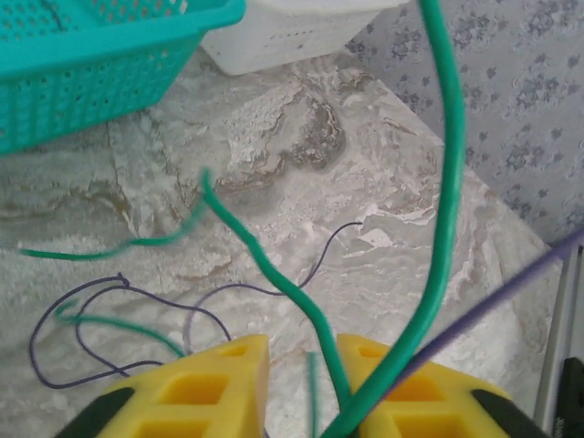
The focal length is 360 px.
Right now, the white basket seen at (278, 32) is 28.9 centimetres from the gripper tips.
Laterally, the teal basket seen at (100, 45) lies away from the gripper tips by 9.4 centimetres to the left.
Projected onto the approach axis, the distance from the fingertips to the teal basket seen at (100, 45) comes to 11.4 centimetres.
